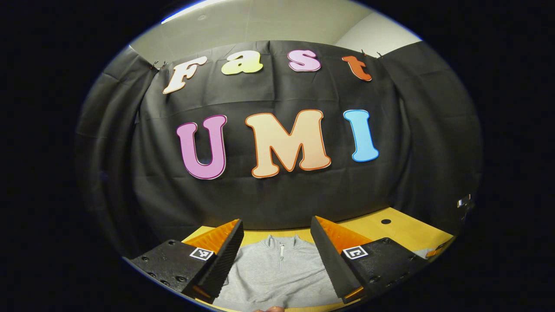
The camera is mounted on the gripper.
| the surface at (199, 97) camera distance | 55.8 cm |
| estimated depth of the surface at (379, 126) | 57.4 cm |
| the surface at (260, 84) observed depth | 57.6 cm |
| estimated 3D distance, the surface at (379, 126) to the surface at (258, 158) | 65.1 cm |
| measured distance the surface at (201, 69) to the surface at (296, 141) | 72.3 cm |
